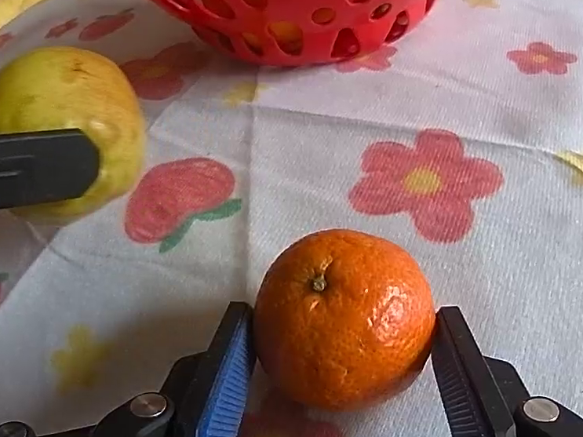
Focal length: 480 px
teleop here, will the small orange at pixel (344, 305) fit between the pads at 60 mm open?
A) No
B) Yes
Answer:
B
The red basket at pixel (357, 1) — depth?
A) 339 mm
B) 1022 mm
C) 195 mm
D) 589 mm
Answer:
C
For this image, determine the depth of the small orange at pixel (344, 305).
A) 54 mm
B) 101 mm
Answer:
B
